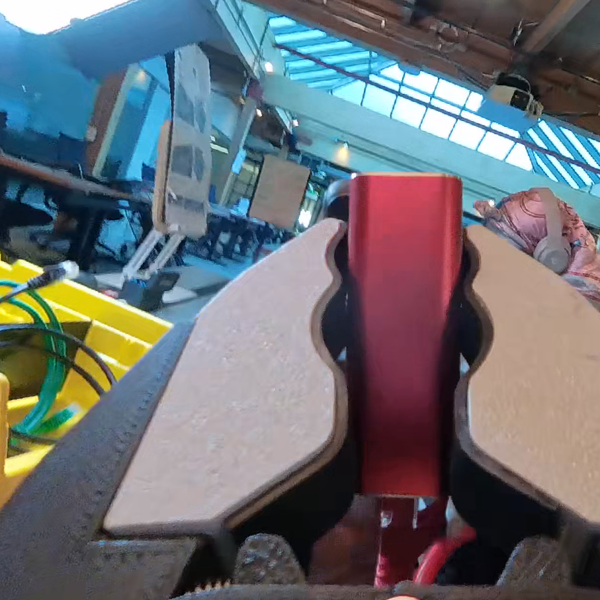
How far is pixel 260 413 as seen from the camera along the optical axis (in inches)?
3.16

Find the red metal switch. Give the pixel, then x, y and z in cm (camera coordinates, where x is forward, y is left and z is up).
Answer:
[403, 354], at (10.6, -2.2, -1.1)

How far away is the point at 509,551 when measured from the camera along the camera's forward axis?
7.1cm

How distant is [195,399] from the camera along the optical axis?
8.4 cm

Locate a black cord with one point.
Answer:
(46, 278)

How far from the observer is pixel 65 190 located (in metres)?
3.386

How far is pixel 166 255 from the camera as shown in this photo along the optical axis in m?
1.378

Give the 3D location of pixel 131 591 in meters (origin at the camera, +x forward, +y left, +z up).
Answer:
(0.063, 0.016, -0.030)

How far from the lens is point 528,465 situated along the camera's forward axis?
0.066m

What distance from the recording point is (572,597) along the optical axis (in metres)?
0.050

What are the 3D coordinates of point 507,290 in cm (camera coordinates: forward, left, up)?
(9.6, -4.0, 0.2)

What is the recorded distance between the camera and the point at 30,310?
0.504 metres

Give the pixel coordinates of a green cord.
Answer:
(55, 375)
